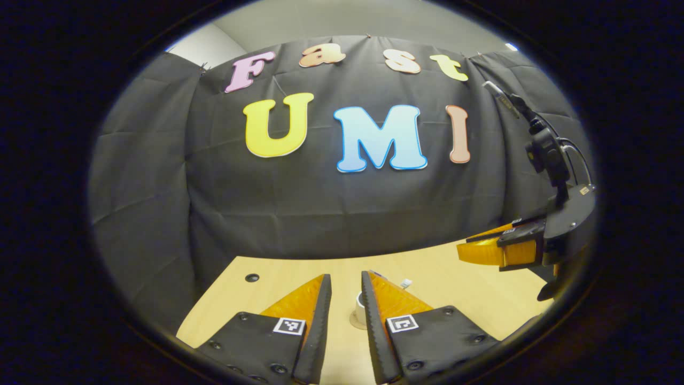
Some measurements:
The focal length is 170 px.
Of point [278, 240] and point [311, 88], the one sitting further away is point [278, 240].
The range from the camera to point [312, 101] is 585 mm.
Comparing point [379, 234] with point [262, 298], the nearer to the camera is point [262, 298].
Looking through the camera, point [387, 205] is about 675 mm away.
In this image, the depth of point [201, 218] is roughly 681 mm.
